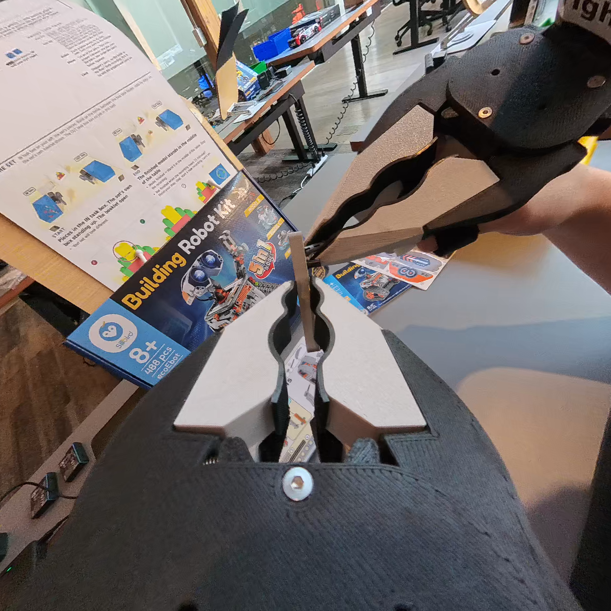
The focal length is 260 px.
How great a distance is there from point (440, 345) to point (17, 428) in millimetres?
2703

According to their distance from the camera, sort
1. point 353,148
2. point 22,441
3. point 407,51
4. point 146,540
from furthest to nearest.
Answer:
point 407,51, point 22,441, point 353,148, point 146,540

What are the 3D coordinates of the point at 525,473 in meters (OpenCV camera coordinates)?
(0.216, 0.165, 0.252)

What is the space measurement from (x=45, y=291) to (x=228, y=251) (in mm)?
1413

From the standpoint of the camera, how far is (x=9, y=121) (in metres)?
0.301

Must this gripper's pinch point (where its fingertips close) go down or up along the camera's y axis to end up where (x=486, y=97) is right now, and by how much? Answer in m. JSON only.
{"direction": "up", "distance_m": 0.089}

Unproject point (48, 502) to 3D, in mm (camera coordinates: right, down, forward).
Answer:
(-428, 328, 426)

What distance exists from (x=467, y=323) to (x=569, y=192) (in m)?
0.230

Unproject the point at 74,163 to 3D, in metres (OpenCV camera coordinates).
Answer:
(-0.297, -0.183, 0.330)

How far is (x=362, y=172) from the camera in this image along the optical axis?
0.478ft

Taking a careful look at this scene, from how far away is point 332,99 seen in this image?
129.63 inches

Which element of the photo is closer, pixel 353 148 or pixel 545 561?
pixel 545 561

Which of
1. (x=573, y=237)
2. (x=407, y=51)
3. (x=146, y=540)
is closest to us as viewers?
(x=146, y=540)

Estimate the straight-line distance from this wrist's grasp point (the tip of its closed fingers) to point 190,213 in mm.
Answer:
351

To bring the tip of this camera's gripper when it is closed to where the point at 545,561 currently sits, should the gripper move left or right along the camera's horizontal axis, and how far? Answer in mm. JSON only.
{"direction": "right", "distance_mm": 41}

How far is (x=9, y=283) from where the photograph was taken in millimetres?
1153

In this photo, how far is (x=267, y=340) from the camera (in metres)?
0.091

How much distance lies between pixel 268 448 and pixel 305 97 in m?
4.695

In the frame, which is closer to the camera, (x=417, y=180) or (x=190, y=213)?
(x=417, y=180)

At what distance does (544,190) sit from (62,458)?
757 mm

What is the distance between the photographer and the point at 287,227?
0.431m

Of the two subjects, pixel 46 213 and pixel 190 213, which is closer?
pixel 46 213

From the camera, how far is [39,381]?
201.2 centimetres

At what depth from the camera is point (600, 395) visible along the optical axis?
26.5 centimetres

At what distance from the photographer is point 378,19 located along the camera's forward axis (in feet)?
15.774

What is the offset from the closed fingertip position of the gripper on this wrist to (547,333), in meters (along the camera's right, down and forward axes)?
(0.298, 0.049, 0.162)

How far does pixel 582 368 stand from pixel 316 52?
103.56 inches
